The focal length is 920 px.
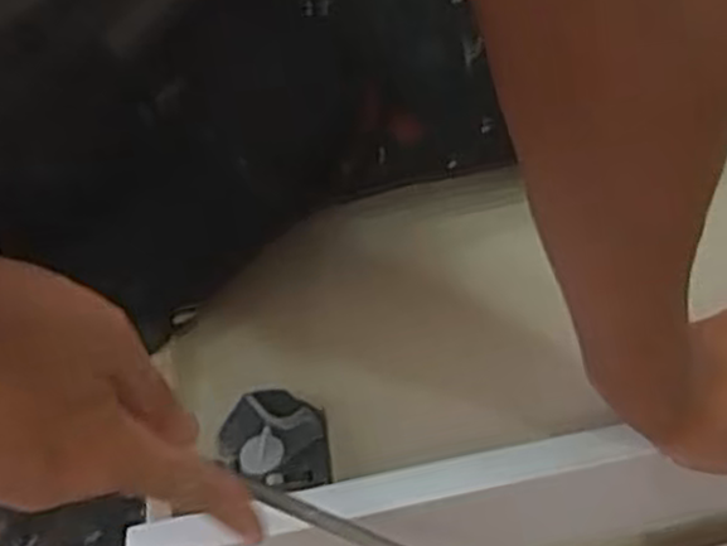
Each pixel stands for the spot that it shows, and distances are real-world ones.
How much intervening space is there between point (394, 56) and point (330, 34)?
1.37 inches

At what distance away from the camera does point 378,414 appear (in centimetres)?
51.3

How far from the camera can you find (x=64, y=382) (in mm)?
317

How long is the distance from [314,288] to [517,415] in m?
0.151

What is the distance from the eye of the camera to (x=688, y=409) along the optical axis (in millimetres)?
404

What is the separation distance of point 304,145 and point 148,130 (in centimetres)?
7.8

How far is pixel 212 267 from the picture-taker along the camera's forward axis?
51.9 centimetres

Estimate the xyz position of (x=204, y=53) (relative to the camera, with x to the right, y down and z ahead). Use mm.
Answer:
(-75, -110, 499)

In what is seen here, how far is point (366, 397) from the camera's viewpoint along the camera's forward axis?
0.522 meters

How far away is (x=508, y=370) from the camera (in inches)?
20.38

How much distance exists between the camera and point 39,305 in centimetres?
31.3

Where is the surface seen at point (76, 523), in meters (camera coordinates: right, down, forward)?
(-0.181, 0.166, 0.646)

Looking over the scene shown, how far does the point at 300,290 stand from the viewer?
1.873 feet

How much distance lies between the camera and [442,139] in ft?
1.758

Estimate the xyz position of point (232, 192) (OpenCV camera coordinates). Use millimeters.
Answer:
(-65, -42, 517)

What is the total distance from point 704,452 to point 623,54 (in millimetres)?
231
